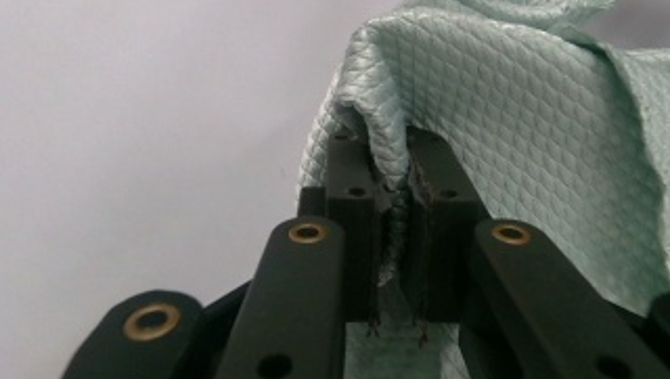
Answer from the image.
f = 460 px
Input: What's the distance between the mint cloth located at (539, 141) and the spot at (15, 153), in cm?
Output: 19.1 centimetres
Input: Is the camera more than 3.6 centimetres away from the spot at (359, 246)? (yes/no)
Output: yes
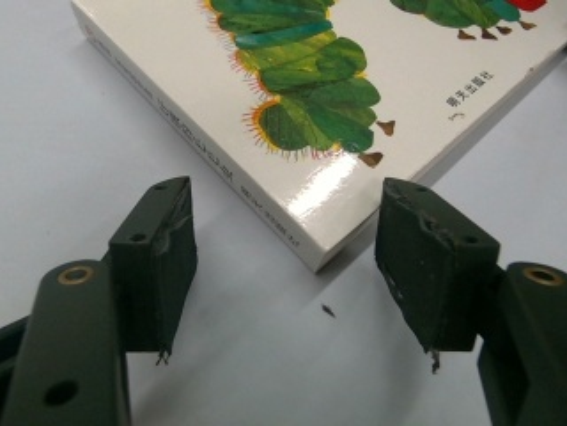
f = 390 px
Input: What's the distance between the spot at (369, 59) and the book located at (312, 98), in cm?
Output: 2.9 centimetres
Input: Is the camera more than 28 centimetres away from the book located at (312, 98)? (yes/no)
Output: no
